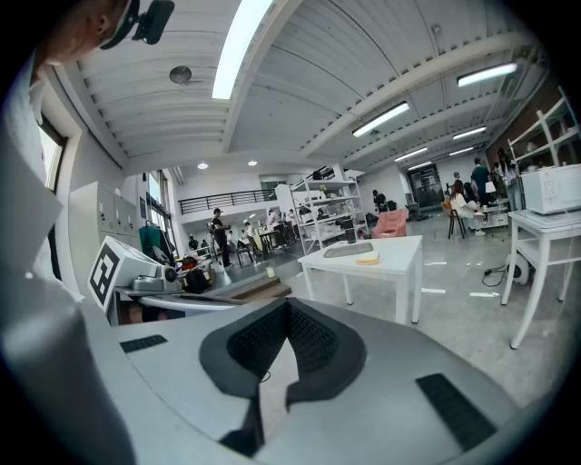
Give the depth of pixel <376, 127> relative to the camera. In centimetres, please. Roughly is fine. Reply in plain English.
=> In this image, the depth of pixel <376, 127> is roughly 262 centimetres.
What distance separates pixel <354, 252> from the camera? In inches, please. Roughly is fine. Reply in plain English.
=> The camera is separated from pixel <354, 252> by 36 inches.
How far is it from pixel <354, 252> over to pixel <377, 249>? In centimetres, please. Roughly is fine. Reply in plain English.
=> Measured point to point, pixel <354, 252> and pixel <377, 249> are 16 centimetres apart.
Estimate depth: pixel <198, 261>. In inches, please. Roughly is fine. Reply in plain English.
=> Pixel <198, 261> appears at a camera distance of 108 inches.
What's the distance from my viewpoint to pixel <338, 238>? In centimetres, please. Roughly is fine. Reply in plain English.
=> From the viewpoint of this photo, pixel <338, 238> is 338 centimetres away.
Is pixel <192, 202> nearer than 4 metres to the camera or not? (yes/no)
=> no
